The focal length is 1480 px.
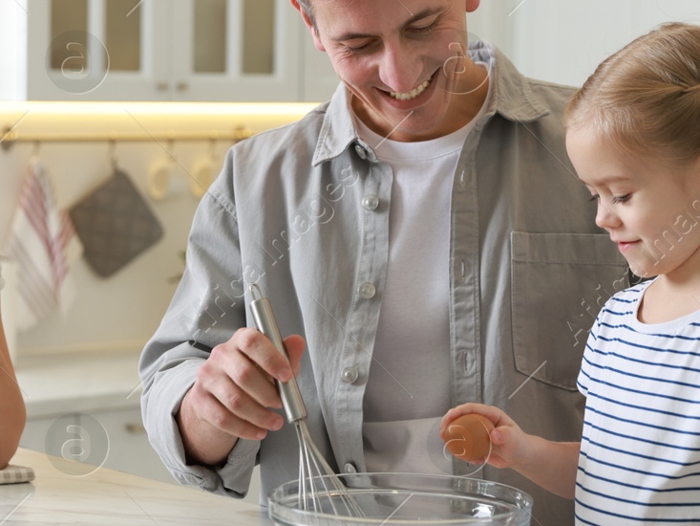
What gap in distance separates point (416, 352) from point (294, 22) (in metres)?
1.97

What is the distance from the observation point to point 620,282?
172cm

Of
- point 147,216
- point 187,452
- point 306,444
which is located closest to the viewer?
point 306,444

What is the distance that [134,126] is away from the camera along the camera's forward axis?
3615 millimetres

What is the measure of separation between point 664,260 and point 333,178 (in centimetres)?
47

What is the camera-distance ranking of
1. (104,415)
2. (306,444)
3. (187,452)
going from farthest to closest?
(104,415)
(187,452)
(306,444)

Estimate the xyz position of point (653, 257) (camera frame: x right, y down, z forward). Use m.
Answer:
(0.28, 0.00, 1.39)

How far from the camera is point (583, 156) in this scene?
1391 millimetres

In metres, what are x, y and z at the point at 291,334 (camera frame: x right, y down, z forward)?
(-0.07, 0.09, 1.77)

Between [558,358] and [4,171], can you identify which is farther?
[4,171]

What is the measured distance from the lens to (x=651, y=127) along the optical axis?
4.47 ft

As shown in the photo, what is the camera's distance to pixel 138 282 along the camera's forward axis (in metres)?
3.71

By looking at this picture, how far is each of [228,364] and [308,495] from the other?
5.9 inches

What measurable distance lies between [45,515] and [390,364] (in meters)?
0.42

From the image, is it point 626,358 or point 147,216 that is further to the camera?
point 147,216

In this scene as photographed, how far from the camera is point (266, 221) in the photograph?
5.68ft

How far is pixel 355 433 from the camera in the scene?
1651 mm

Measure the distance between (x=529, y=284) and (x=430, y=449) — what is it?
0.22 metres

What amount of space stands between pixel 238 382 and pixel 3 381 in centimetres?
56

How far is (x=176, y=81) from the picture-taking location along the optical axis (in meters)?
3.32

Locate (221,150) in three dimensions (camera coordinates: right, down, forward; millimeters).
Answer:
(-329, -286, 3753)

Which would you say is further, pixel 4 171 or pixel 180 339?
pixel 4 171

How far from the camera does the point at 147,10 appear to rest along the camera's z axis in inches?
128
